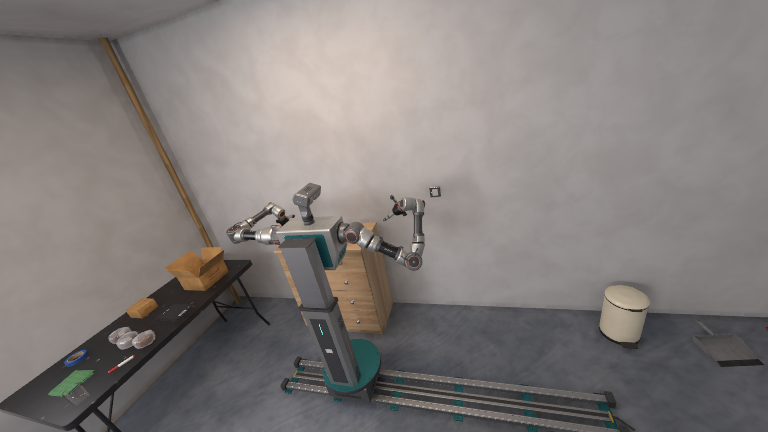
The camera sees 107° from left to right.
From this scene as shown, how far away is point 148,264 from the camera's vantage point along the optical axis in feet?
8.612

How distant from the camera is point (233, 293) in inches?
132.80

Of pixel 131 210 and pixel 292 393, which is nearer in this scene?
pixel 292 393

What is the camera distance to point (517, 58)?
1.760m

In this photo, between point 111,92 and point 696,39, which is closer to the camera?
point 696,39

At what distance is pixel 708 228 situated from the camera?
75.47 inches

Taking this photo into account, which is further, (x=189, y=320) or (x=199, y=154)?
(x=199, y=154)

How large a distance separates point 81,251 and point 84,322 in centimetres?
54.5

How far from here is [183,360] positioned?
2.768m

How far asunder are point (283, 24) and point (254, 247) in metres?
2.143

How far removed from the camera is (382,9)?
182.2 centimetres

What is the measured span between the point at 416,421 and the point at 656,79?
8.400 feet

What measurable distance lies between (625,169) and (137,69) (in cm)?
391.6

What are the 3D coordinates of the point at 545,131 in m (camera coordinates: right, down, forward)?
(1.081, -0.566, 1.901)

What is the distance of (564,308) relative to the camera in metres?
2.475

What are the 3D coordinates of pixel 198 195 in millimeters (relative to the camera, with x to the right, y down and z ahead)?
(-1938, -214, 2967)

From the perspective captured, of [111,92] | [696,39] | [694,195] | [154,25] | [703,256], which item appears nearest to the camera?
[696,39]

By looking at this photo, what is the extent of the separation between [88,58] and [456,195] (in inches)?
124.45

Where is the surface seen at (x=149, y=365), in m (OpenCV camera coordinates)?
(-2.137, 1.363, 2.588)

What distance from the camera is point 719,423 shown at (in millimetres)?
1590

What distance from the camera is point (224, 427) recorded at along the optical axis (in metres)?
2.094

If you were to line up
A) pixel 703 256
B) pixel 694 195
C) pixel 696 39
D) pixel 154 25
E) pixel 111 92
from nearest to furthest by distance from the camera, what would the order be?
pixel 696 39 < pixel 694 195 < pixel 703 256 < pixel 154 25 < pixel 111 92

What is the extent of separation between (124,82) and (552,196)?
11.816ft
